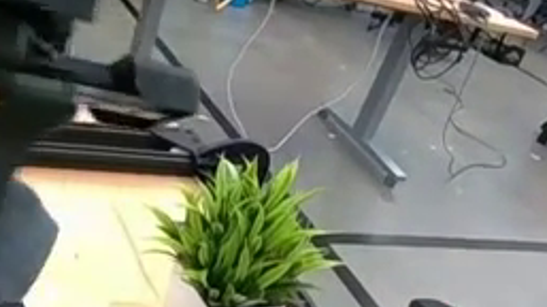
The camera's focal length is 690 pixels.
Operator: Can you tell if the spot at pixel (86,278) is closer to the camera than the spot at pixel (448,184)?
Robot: Yes.
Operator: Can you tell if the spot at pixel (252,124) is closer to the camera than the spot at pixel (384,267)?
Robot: No.
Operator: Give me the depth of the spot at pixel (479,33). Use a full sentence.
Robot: Measured from the camera, the spot at pixel (479,33) is 10.4 ft away.
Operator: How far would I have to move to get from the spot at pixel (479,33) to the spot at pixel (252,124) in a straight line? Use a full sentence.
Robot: The Euclidean distance from the spot at pixel (479,33) to the spot at pixel (252,124) measures 3.4 ft.
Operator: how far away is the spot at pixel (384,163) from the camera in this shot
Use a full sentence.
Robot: The distance between the lens and the spot at pixel (384,163) is 11.0 ft.
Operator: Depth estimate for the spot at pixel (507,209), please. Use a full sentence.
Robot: Seen from the camera, the spot at pixel (507,209) lies at a depth of 11.5 ft.
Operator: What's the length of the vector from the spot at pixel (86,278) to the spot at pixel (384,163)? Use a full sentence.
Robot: Between the spot at pixel (86,278) and the spot at pixel (384,163), the distance is 9.4 ft.
